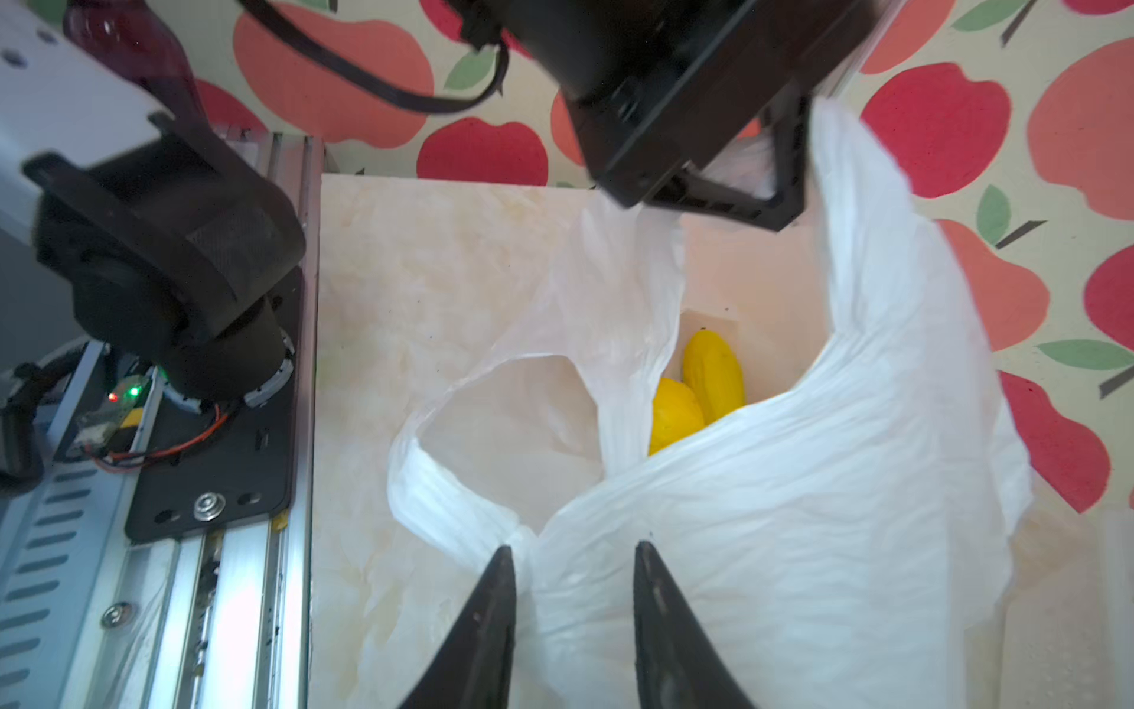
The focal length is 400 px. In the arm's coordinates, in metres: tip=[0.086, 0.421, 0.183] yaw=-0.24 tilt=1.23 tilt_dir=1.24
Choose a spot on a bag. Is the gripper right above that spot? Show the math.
Bag: pixel (812, 493)
Going straight down, the gripper lands at: (556, 577)
Offset right in the picture ≈ 0.073 m
Offset up in the picture ≈ 0.020 m
Picture right, in the arm's axes = (cos(yaw), sin(yaw)) = (cos(-0.24), sin(-0.24)) = (0.971, -0.238)
Picture up, in the arm's axes = (-sin(yaw), cos(yaw)) = (0.238, 0.971)
Move = offset right × picture right + offset up × picture up = 0.073 × (0.971, -0.238) + 0.020 × (0.238, 0.971) = (0.076, 0.002) m
New position = tip + move = (0.086, 0.421) + (0.076, 0.002) = (0.162, 0.423) m
Distance to move = √(0.076² + 0.002²) = 0.076 m
Lined up (within 0.02 m)? 0.076 ≥ 0.02, so no
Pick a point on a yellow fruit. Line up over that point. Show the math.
Yellow fruit: pixel (710, 367)
Going straight down, the gripper lands at: (556, 577)
Offset right in the picture ≈ 0.167 m
Offset up in the picture ≈ 0.193 m
Picture right, in the arm's axes = (cos(yaw), sin(yaw)) = (cos(-0.24), sin(-0.24)) = (0.971, -0.238)
Picture up, in the arm's axes = (-sin(yaw), cos(yaw)) = (0.238, 0.971)
Move = offset right × picture right + offset up × picture up = 0.167 × (0.971, -0.238) + 0.193 × (0.238, 0.971) = (0.208, 0.148) m
New position = tip + move = (0.086, 0.421) + (0.208, 0.148) = (0.294, 0.569) m
Distance to move = √(0.208² + 0.148²) = 0.255 m
Already lined up (within 0.02 m)? 0.255 ≥ 0.02, so no
